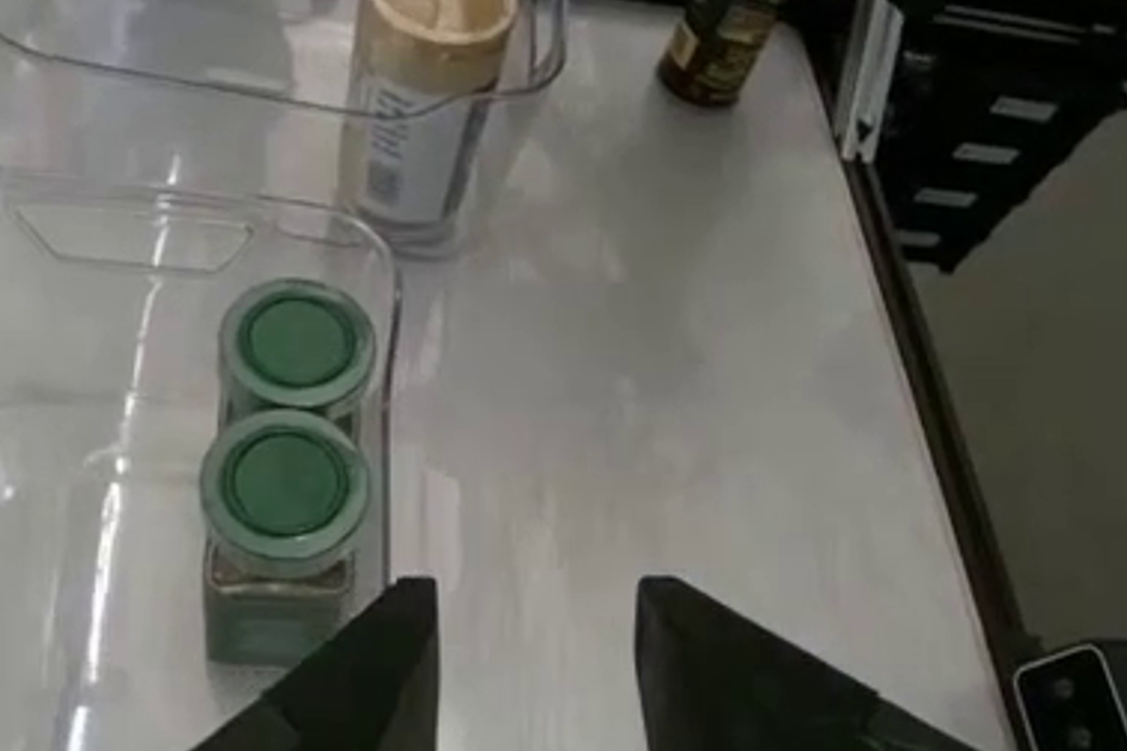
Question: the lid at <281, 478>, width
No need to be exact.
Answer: Approximately 4 cm.

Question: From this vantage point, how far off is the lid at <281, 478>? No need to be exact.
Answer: Approximately 26 cm.

